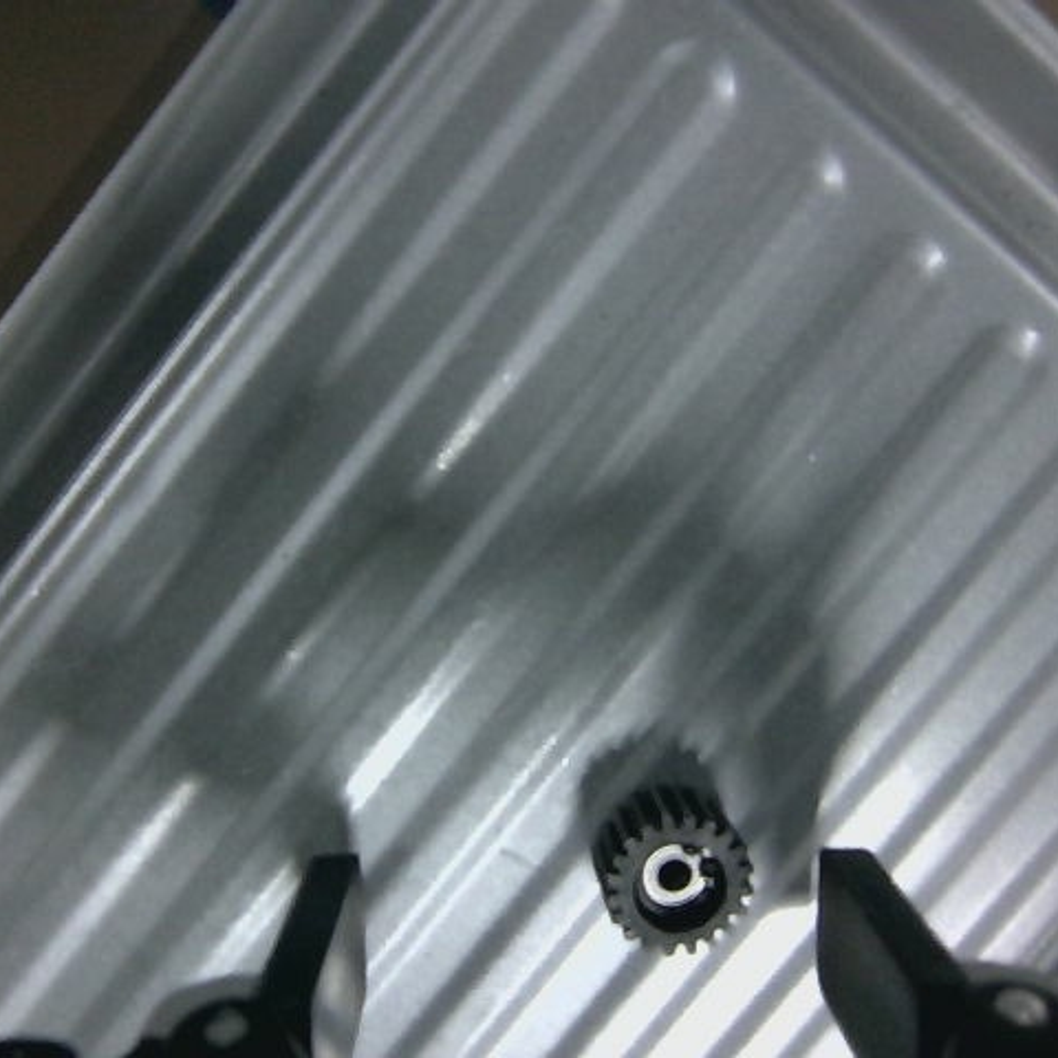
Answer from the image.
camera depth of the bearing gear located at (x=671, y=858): 145 millimeters.
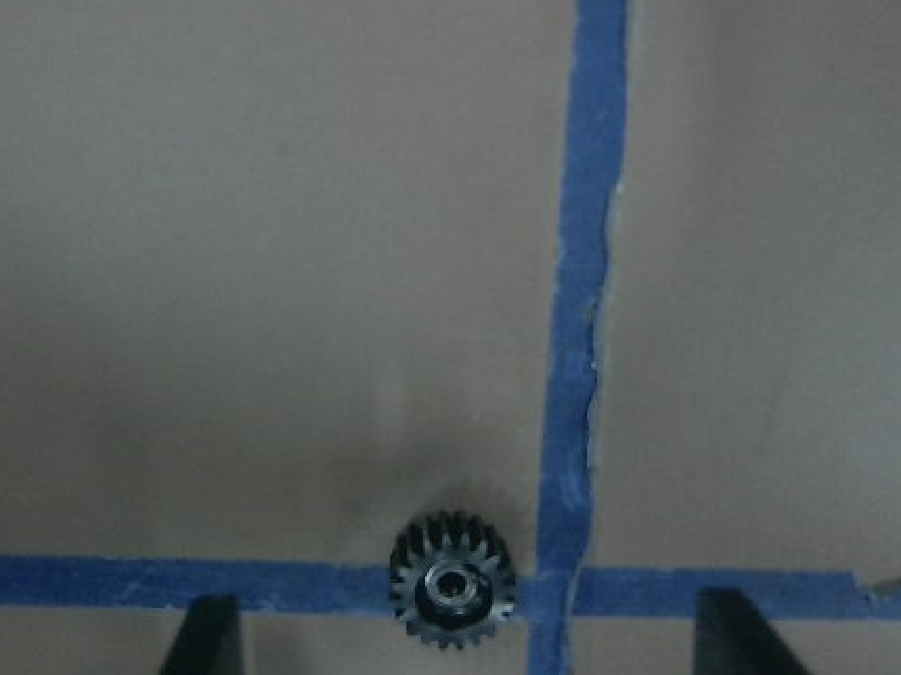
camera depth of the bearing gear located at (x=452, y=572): 156 millimeters.
